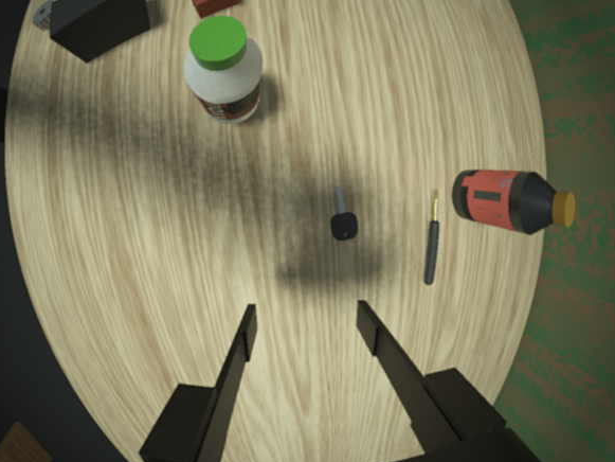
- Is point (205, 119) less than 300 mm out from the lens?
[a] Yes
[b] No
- a
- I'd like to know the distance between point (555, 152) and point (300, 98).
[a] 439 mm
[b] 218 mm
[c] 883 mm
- a
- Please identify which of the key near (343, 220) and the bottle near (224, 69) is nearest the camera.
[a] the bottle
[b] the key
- a
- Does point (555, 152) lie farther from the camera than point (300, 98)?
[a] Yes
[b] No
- a
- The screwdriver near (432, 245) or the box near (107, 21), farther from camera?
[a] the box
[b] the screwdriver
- b
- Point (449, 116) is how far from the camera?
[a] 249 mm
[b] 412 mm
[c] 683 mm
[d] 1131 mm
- a
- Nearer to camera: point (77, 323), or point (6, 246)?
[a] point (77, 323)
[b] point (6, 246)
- a
